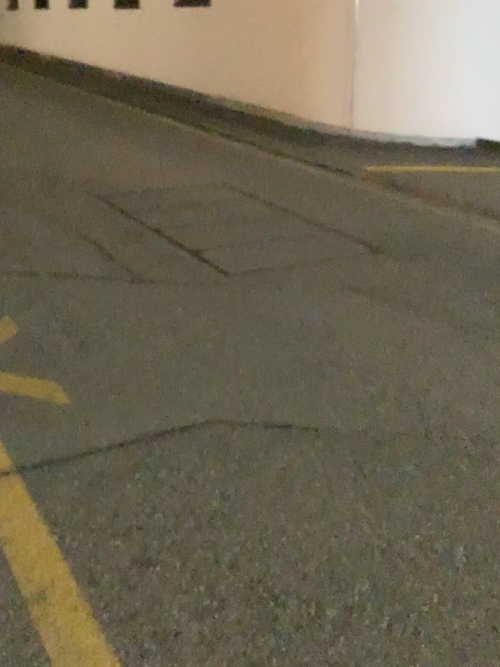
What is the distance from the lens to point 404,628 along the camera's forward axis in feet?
7.17

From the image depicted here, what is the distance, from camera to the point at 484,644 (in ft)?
7.05

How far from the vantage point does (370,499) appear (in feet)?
8.94

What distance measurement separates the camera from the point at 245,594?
89.7 inches

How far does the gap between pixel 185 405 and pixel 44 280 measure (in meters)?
1.66

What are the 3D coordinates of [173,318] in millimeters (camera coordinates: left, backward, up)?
(387, -4119, 78)

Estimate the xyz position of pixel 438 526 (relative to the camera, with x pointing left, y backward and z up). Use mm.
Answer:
(-586, -2600, -598)

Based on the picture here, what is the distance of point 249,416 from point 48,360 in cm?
98

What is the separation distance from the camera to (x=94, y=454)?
2923 millimetres

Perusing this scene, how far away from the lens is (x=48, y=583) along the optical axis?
227cm

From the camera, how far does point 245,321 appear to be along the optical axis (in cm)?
412

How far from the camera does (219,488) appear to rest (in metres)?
2.75

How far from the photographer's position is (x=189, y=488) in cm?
275

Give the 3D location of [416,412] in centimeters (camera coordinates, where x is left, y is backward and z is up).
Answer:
(-66, -330, -31)
